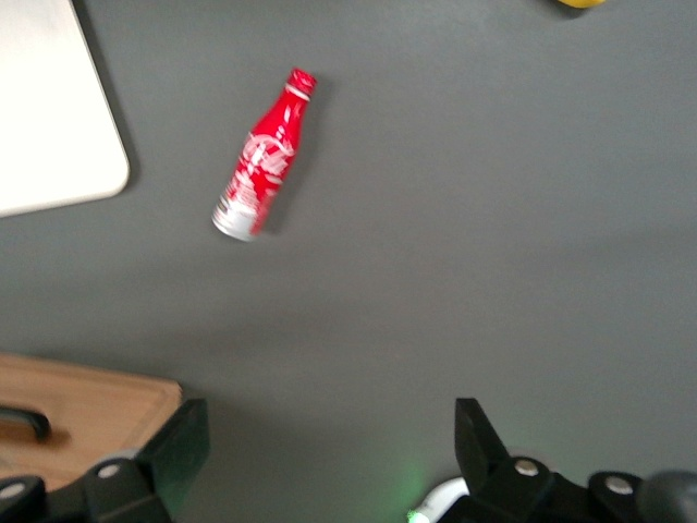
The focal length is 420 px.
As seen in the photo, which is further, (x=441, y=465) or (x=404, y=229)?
(x=441, y=465)

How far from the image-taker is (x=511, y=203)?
500 mm

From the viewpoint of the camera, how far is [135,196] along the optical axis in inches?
19.24

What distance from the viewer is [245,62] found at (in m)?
0.445

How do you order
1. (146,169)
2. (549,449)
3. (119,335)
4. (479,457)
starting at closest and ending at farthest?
(479,457) → (146,169) → (119,335) → (549,449)

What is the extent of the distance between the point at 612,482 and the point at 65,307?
24.18 inches

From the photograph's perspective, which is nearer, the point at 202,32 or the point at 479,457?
the point at 479,457

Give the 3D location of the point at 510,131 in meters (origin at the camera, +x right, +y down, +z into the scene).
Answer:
(0.178, -0.148, 0.473)

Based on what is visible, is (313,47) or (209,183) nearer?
(313,47)

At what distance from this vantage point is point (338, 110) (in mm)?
463

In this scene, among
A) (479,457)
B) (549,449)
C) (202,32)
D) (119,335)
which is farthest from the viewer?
(549,449)

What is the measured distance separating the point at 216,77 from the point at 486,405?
0.545 m

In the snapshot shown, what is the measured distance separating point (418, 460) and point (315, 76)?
0.544m

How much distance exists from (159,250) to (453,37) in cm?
41.5

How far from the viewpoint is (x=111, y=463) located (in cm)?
9.7

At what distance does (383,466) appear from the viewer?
24.68 inches

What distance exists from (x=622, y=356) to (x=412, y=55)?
485 mm

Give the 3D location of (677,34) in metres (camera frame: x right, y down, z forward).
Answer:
(0.346, -0.243, 0.445)

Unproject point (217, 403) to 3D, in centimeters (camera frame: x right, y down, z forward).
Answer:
(-19.0, 19.8, 58.4)

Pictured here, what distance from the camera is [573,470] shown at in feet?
2.094

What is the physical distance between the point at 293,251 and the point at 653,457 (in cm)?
62.6

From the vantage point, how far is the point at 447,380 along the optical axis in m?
0.580

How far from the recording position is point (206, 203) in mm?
493
